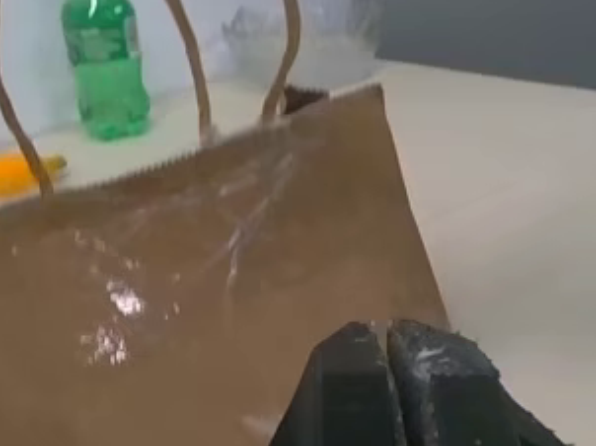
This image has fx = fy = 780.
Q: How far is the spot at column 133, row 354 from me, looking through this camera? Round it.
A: 9 inches
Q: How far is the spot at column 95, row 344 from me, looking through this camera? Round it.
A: 8 inches
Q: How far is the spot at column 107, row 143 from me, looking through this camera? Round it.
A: 27 inches
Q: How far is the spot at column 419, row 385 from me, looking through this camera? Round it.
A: 3 inches
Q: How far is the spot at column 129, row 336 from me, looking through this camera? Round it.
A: 9 inches
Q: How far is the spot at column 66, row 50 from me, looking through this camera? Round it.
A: 28 inches
